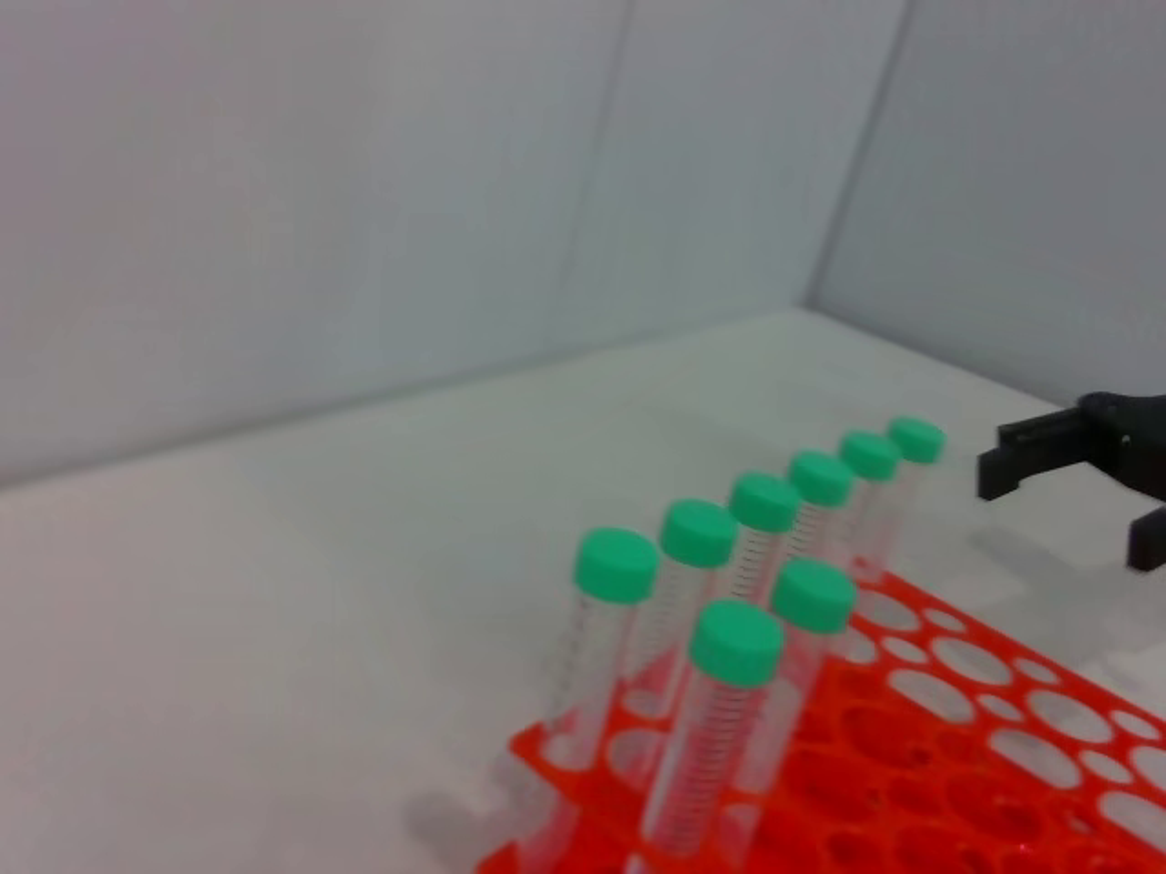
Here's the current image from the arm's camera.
Side to side, the width of the green cap at pixel (738,641) is about 0.020m.
